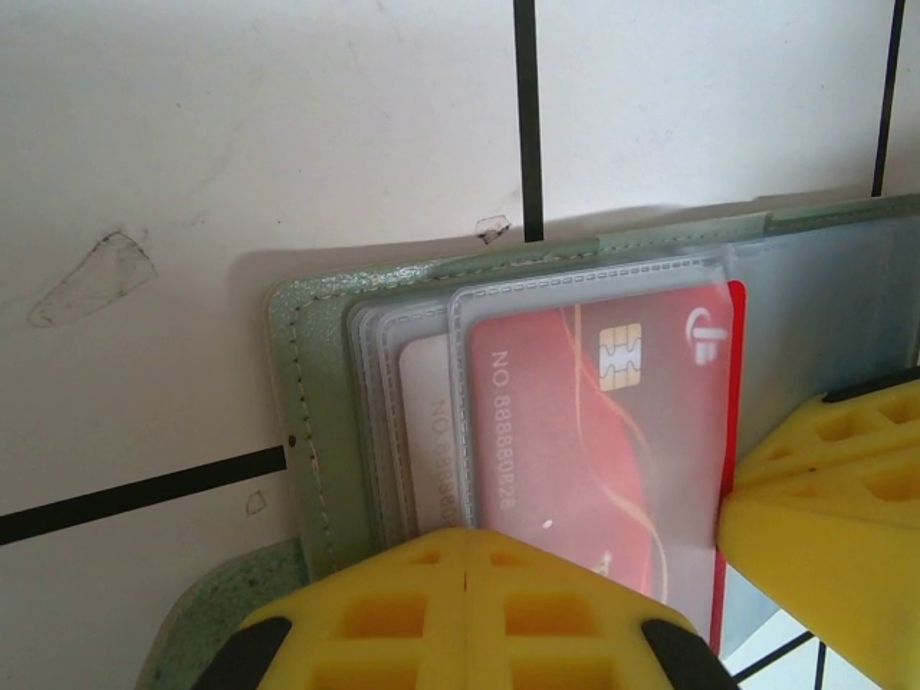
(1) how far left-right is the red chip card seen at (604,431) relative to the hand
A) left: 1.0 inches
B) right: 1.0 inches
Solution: B
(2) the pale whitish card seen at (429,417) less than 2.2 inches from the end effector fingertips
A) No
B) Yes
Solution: B
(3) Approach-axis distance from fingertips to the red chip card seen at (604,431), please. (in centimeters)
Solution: 1.5 centimeters
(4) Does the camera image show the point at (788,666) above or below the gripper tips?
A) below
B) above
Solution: A
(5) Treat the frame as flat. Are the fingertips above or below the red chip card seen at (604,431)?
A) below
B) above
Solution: A
